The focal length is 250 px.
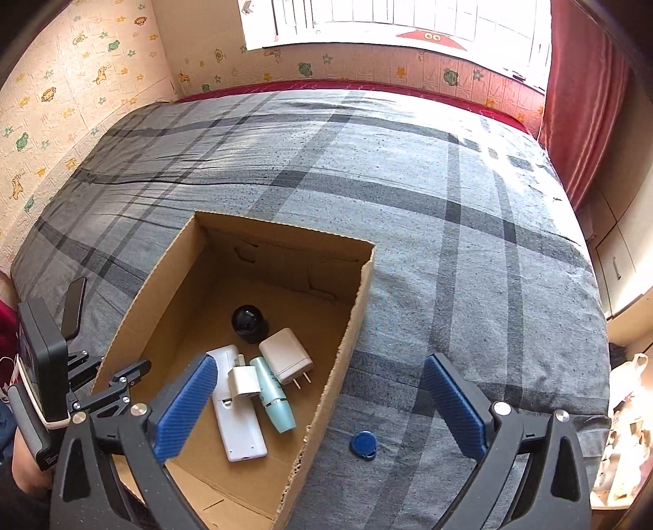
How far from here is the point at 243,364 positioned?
26.7cm

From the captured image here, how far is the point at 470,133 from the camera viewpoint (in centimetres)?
51.6

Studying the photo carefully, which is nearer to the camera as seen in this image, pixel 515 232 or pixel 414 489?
pixel 414 489

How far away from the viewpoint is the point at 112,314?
329 mm

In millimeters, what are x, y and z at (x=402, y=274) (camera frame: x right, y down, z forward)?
(107, -12, 322)

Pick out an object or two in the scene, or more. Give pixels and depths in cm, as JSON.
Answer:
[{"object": "blue tag", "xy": [363, 444], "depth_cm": 22.0}, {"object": "bed", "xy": [408, 184], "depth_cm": 42.2}]

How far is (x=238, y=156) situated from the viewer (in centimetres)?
53.4

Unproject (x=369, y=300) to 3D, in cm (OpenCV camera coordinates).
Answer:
(6.0, 2.1, 31.3)

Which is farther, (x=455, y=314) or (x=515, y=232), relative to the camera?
(x=515, y=232)

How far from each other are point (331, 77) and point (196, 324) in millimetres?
1259

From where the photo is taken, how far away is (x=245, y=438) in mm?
218

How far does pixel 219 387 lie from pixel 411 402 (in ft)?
0.693

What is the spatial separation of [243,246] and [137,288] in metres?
0.245

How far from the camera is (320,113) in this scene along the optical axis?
60.4 centimetres

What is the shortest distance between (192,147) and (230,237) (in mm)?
561

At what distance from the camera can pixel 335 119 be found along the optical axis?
579 millimetres

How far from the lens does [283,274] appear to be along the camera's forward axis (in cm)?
30.6

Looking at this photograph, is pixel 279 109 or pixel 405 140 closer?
pixel 405 140
